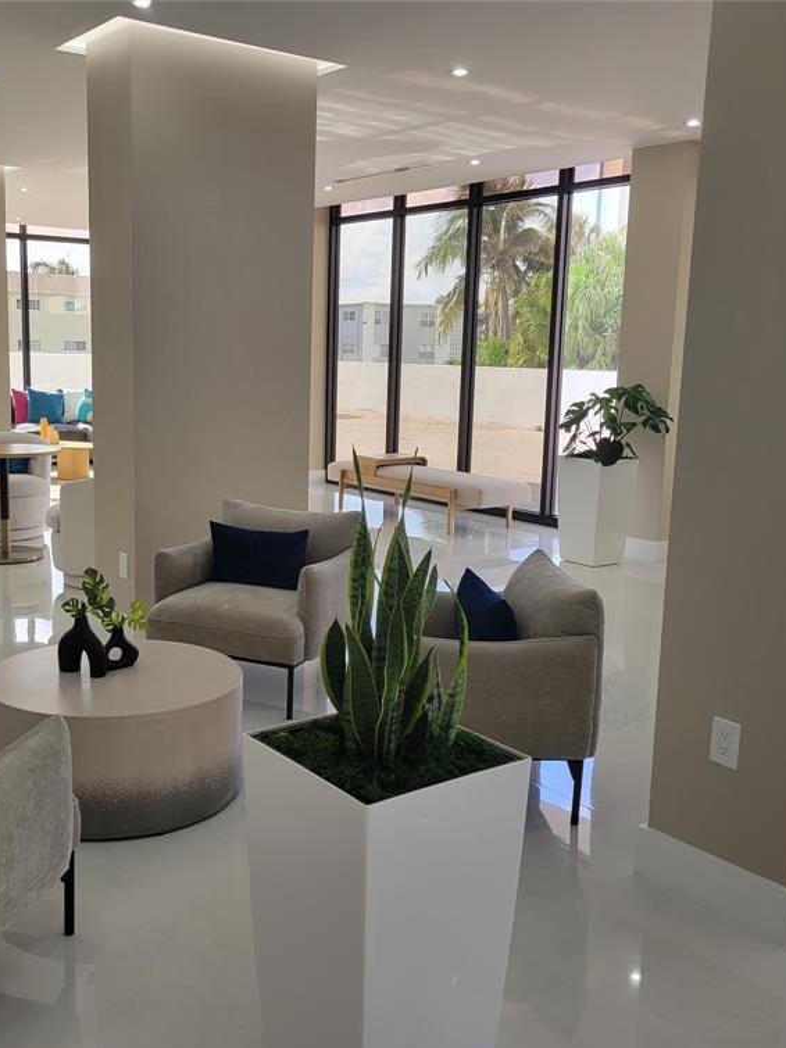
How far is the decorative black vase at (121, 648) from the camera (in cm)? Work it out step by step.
Edge pixels: (119, 625), (119, 670)
Real size ≈ 15.0 cm
Size in the image = 670 − 625 = 45 px
Focal length ≈ 1070 px
Depth = focal length × real size ÷ size in the image = 1070 × 15.0 ÷ 45 = 356.7 cm
